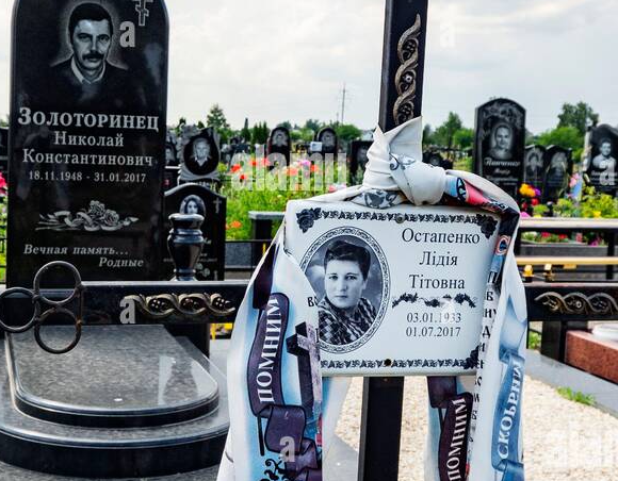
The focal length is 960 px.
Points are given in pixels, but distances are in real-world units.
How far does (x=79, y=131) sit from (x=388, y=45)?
15.8ft

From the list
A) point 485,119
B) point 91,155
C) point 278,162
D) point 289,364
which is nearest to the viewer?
point 289,364

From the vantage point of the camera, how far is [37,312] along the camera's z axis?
10.6 feet

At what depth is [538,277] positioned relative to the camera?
28.5ft

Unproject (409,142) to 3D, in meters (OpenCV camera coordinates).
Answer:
(0.24, -0.24, 2.31)

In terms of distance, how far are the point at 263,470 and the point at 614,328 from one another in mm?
6676

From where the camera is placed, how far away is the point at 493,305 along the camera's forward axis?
2.37 m

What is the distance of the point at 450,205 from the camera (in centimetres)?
237

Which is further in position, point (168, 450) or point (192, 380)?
point (192, 380)

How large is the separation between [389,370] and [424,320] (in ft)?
0.49

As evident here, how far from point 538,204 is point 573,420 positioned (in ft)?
41.2

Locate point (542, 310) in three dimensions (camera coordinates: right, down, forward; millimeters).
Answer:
(777, 231, 3203)

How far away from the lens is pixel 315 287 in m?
2.27

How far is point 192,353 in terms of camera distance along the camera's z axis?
19.7 ft

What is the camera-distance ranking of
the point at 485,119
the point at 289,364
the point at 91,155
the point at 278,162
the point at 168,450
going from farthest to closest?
the point at 278,162, the point at 485,119, the point at 91,155, the point at 168,450, the point at 289,364

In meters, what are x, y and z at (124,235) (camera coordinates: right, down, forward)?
(-1.35, -0.04, 6.98)

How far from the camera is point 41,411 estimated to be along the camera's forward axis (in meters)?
4.48

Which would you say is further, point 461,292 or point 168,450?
point 168,450

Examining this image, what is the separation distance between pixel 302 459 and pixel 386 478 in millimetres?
237

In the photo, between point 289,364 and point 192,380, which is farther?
point 192,380

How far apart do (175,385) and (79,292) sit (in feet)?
6.50

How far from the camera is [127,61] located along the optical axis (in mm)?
6773

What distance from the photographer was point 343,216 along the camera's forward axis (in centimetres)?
228
